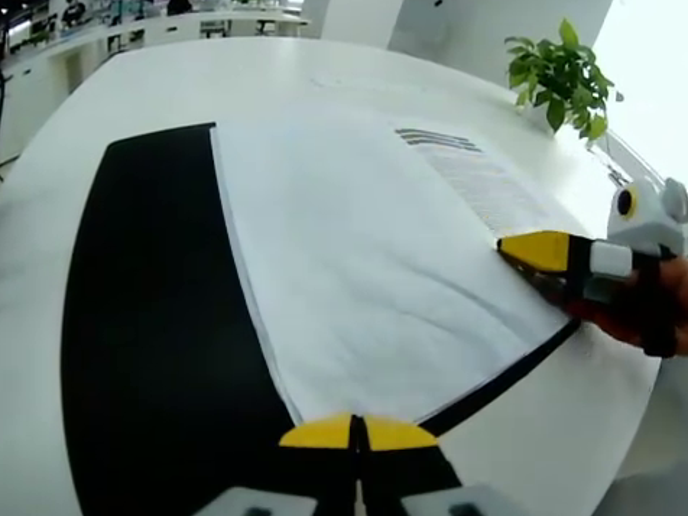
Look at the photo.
Tell me the distance between the camera and the spot at column 268, row 418. [metres] Use a full sentence. -> From the lens, the spot at column 268, row 418 is about 0.11 m away.
Tell me the distance between the camera and the blank page at column 364, row 249. [metres] Use a full sentence. -> From the lens, the blank page at column 364, row 249 is about 0.18 m away.
Tell me the distance between the camera and the potted plant at column 561, row 72. [metres] Use a full sentence. -> From the lens, the potted plant at column 561, row 72 is about 0.58 m away.
Tell me the distance between the camera and the black cover at column 156, row 350. [metres] Use a full sentence. -> From the lens, the black cover at column 156, row 350 is about 0.12 m away.
Tell me the distance between the camera and the spot at column 398, row 117. [metres] Use a full sentence. -> From the lens, the spot at column 398, row 117 is about 0.35 m away.
Tell me the distance between the camera and the spot at column 486, row 260. [metres] Use a full sentence. -> From the lens, the spot at column 486, row 260 is about 0.20 m away.
